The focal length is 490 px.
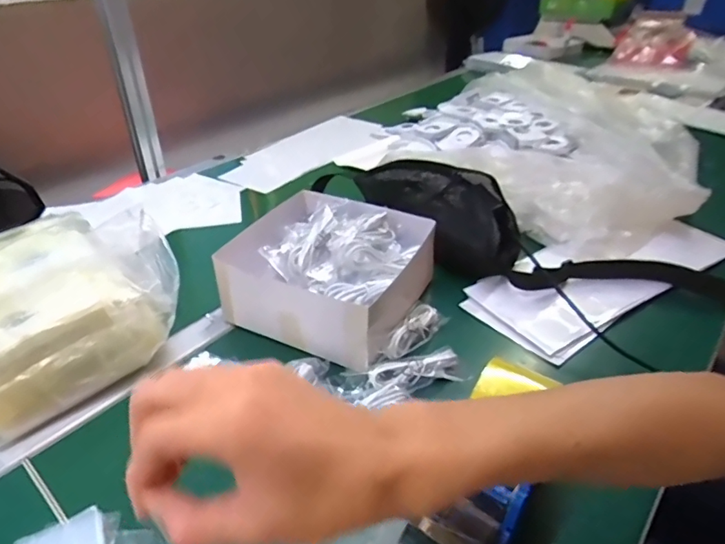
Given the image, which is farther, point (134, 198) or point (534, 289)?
point (134, 198)

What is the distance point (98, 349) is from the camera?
0.473 metres

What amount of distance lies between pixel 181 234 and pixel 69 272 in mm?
317

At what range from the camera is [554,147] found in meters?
0.899

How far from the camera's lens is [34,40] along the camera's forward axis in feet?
5.214

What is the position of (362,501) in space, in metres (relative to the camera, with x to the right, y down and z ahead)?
(0.000, 0.100, 0.214)

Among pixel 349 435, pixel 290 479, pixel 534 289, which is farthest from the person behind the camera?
pixel 534 289

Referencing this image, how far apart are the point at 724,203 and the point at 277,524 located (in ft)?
3.979

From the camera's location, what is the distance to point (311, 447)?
20.8cm

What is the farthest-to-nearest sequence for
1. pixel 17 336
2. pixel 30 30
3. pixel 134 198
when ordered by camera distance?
1. pixel 30 30
2. pixel 134 198
3. pixel 17 336

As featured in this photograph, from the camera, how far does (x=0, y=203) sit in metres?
1.357

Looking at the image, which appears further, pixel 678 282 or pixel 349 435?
pixel 678 282

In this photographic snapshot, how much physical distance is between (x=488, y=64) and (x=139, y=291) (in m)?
1.464

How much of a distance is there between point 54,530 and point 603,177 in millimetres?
843

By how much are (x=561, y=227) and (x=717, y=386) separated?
1.395 feet

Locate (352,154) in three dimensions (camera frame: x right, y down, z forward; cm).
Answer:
(-2.5, -28.1, 117.7)

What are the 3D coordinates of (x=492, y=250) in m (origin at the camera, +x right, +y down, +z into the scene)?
(0.164, -0.027, 0.636)

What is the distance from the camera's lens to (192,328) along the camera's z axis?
1.965 ft

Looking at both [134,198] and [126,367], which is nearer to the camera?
[126,367]

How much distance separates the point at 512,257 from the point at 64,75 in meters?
1.746

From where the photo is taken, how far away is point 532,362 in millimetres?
555

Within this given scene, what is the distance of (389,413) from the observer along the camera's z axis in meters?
0.248

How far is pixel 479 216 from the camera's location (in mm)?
699
